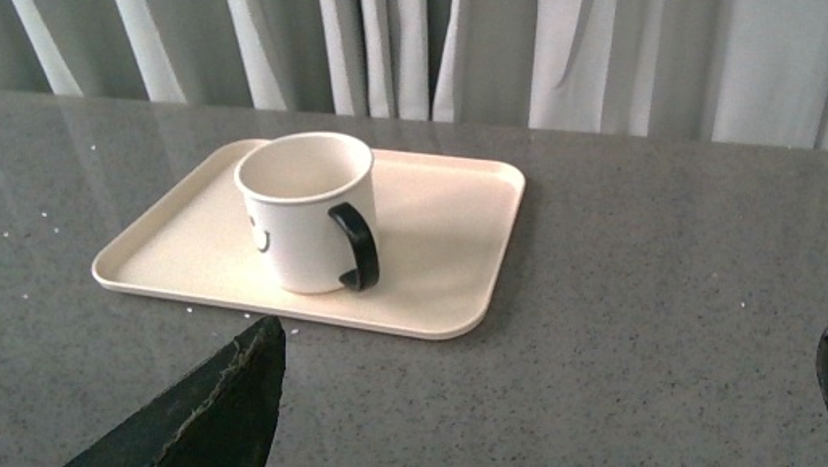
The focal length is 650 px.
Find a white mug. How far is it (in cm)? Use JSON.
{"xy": [299, 235], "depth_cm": 42.9}
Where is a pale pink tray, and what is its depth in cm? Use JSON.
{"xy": [446, 210], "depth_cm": 55.9}
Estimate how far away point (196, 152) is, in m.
0.660
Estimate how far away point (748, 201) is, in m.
0.572
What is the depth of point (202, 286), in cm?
47.5
